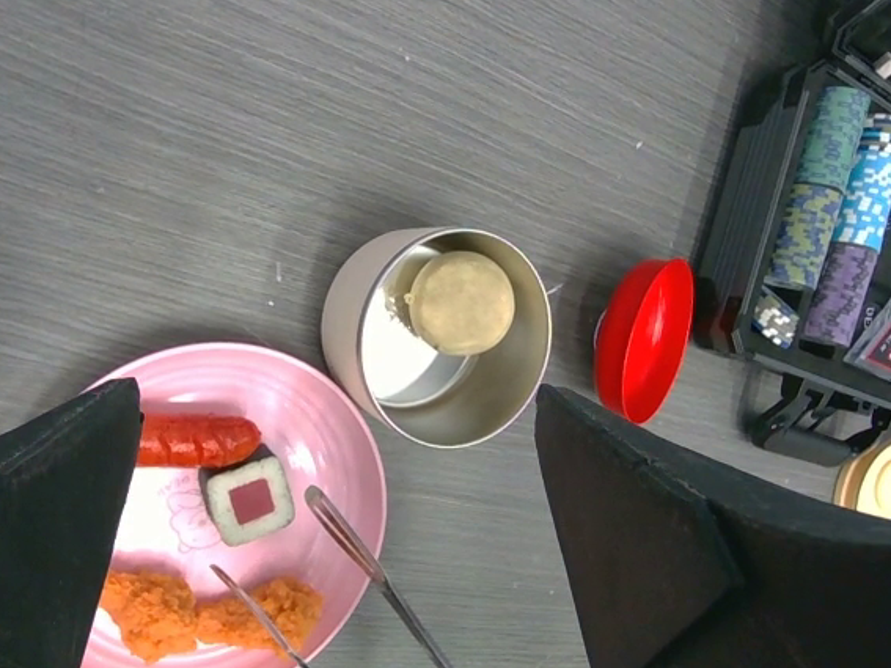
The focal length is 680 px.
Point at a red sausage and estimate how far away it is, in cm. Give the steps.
Pixel: (187, 439)
Opposite edges: (198, 465), (199, 415)
Apparent size = √((199 − 198)² + (465 − 415)²) = 50 px
Actual size ≈ 2.5 cm
Distance = focal length × actual size ÷ apparent size = 680 × 2.5 ÷ 50 = 34.0 cm
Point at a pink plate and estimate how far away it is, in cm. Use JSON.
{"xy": [206, 379], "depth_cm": 34.9}
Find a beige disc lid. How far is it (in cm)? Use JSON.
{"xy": [882, 489], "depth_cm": 60.5}
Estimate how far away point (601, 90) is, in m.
0.447
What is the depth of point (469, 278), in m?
0.374
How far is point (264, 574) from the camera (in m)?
0.386
